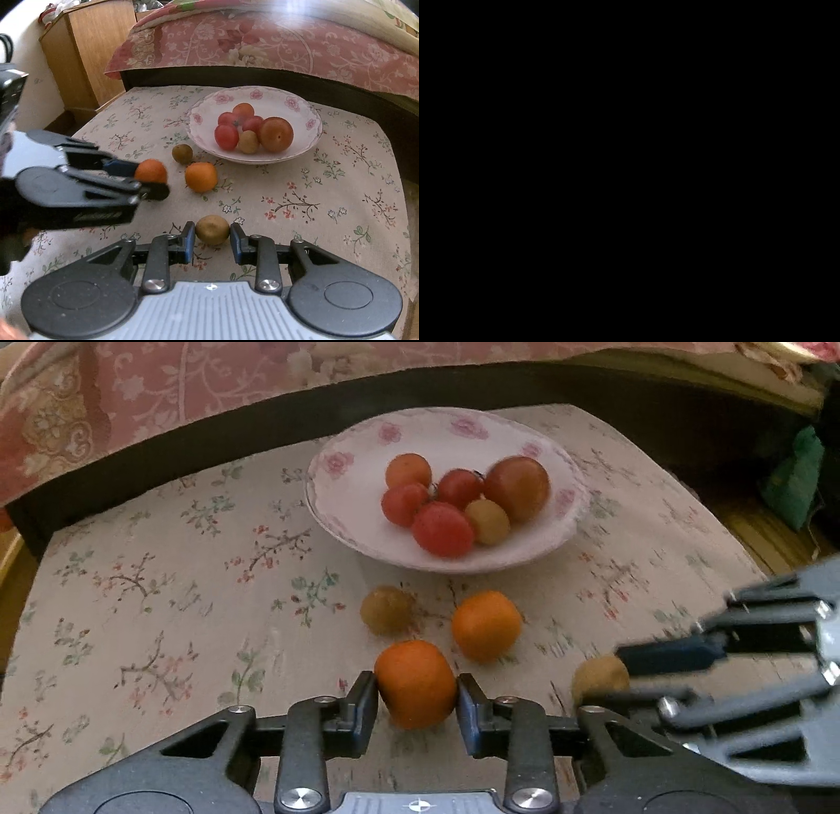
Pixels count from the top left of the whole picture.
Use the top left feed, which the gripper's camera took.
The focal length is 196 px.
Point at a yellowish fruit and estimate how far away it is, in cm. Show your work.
Location: (212, 229)
Edge pixels: (212, 214), (212, 245)
Span in the image = 245 - 214 = 31 px
True span ≈ 2.3 cm
Distance from the camera = focal length · true span / span in the image = 196 · 2.3 / 31 = 14.5 cm
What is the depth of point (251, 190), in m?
0.207
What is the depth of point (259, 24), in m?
0.257
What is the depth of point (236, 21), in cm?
26.9
